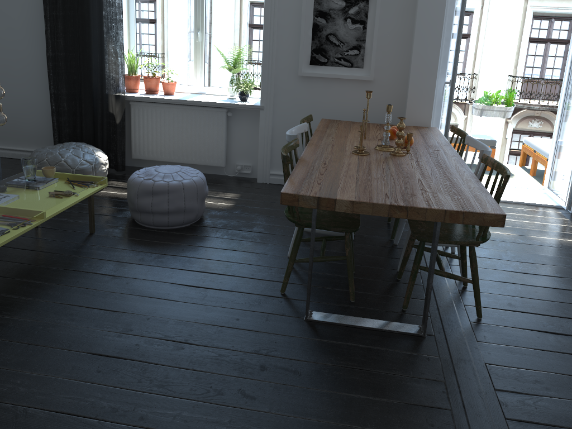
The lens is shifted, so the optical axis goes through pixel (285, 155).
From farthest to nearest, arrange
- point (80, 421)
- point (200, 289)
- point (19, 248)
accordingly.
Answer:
point (19, 248)
point (200, 289)
point (80, 421)

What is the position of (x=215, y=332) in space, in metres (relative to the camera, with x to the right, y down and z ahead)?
(-0.35, 0.87, 2.42)

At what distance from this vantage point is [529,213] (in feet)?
14.4

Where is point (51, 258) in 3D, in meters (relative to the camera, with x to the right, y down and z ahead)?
(-1.47, 0.65, 3.08)

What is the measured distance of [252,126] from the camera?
4890mm

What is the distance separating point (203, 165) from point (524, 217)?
3.02 m

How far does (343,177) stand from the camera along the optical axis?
8.65ft

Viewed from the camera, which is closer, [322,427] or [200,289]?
[322,427]

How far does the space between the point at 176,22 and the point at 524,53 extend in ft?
31.8

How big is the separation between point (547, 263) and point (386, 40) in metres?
2.23

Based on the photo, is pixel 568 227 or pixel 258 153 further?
pixel 258 153

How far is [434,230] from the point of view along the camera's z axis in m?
2.38

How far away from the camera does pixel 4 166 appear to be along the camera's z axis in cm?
495

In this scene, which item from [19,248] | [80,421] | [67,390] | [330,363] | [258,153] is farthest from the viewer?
[258,153]

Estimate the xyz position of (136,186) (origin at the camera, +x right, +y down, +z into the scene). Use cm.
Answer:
(-109, 23, 358)

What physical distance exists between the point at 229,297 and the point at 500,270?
1802mm

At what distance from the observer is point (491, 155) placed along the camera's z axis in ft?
18.9

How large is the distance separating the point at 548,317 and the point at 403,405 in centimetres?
122

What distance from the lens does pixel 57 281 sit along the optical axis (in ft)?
9.25

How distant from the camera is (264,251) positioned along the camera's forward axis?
335 centimetres

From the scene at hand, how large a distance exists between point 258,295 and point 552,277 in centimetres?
193

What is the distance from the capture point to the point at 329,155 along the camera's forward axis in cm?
309

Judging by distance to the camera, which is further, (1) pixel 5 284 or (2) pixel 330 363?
(1) pixel 5 284
